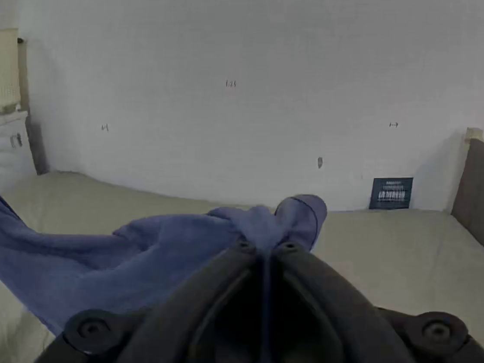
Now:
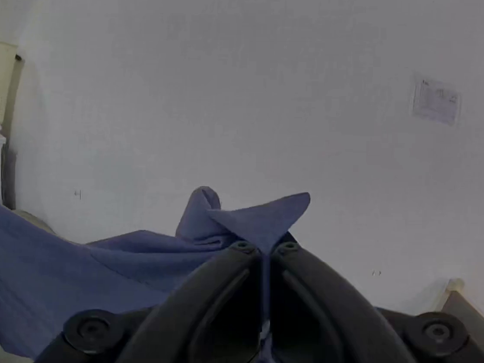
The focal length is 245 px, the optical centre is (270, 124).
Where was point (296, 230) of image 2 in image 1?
[307, 90]
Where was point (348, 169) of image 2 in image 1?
[341, 24]
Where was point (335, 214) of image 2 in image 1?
[339, 67]
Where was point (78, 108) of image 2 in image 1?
[87, 48]
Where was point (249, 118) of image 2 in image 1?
out of view
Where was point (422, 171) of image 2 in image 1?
[413, 20]
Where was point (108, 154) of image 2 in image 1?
[124, 74]
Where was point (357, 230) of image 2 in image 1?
[364, 81]
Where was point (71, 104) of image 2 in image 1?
[80, 48]
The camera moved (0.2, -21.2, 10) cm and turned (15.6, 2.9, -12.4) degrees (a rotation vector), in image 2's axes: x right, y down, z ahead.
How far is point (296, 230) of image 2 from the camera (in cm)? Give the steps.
Same point in image 1: (307, 90)
Lens distortion: too large to triangulate
Depth by eye ≈ 75.5 cm
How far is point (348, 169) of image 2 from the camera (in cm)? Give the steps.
Same point in image 1: (341, 24)
Lens distortion: too large to triangulate
Depth by eye ≈ 75.5 cm
